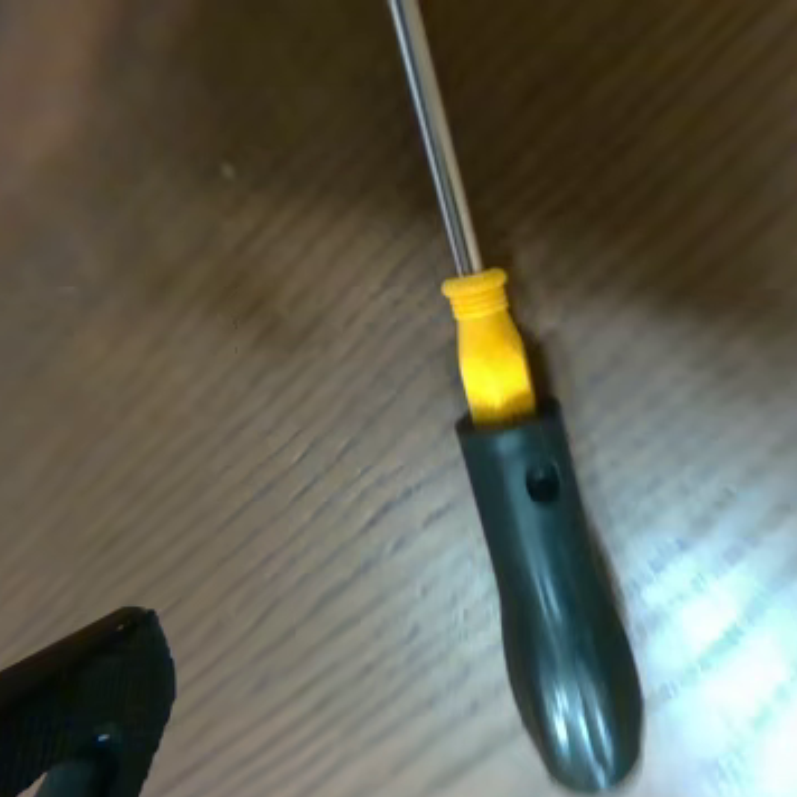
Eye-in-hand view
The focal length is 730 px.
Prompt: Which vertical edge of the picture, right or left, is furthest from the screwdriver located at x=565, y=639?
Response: Left.

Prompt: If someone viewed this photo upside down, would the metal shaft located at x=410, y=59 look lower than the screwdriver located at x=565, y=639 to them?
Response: Yes.

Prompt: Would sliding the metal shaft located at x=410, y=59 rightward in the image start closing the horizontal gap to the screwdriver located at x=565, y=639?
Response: Yes.

